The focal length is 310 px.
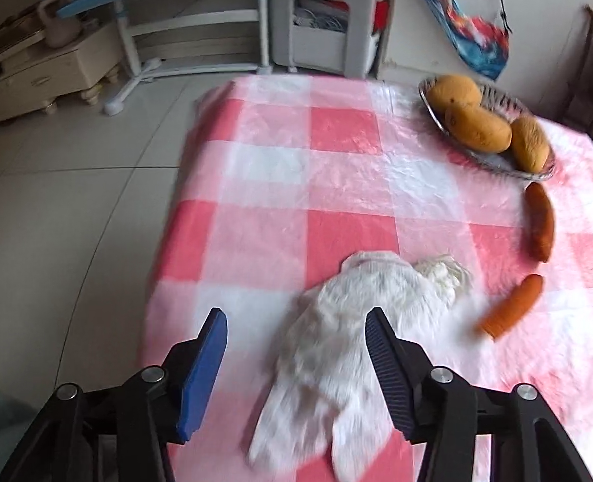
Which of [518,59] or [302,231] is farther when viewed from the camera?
[518,59]

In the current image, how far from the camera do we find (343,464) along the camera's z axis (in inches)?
4.45

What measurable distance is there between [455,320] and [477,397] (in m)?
0.10

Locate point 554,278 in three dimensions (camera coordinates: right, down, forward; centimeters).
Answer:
(19.3, 2.9, 16.8)

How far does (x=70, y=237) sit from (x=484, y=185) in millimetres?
904

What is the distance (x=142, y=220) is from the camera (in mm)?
711

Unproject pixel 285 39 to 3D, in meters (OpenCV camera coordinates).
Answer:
(-0.039, -0.736, 0.954)

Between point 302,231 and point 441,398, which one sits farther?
point 302,231

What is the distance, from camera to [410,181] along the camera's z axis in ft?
0.68

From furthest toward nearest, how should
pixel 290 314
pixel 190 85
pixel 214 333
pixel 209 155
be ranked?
pixel 190 85 → pixel 209 155 → pixel 290 314 → pixel 214 333

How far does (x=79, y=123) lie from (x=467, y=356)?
139.2 cm

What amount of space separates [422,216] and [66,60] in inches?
53.71

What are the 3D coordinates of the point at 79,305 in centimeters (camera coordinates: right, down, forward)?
(-50.8, 15.2, 58.0)

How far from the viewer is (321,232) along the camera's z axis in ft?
0.60

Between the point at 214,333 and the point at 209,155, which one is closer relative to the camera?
the point at 214,333

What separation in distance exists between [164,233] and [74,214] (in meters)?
0.78

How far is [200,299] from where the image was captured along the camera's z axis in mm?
156

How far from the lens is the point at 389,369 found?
89 mm

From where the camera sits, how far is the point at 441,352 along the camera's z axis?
5.71 inches

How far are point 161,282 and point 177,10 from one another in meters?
1.38

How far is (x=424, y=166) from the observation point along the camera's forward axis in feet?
0.71

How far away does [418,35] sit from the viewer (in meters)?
0.88

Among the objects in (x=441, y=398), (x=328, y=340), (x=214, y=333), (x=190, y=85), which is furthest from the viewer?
(x=190, y=85)
